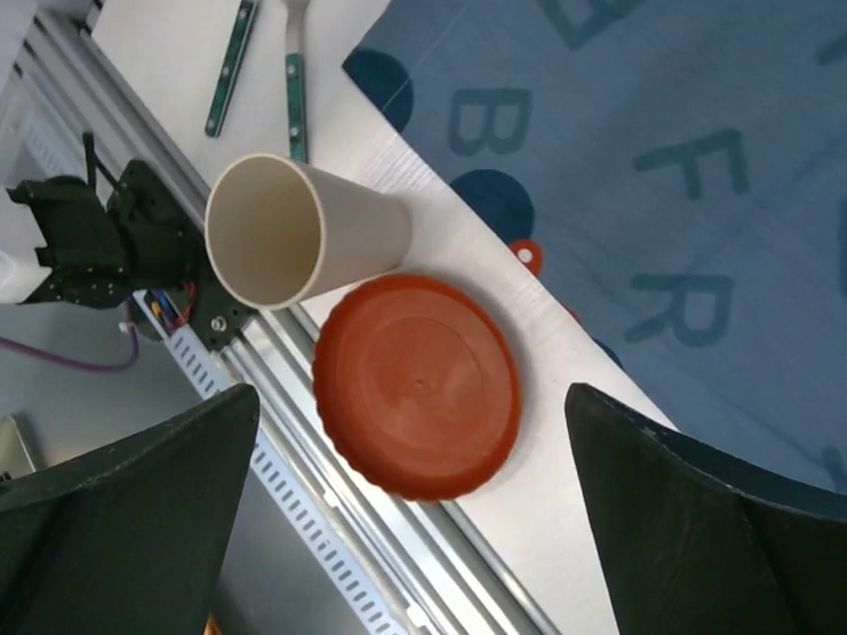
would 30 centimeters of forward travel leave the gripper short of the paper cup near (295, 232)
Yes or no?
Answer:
no
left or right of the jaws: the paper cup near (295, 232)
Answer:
left
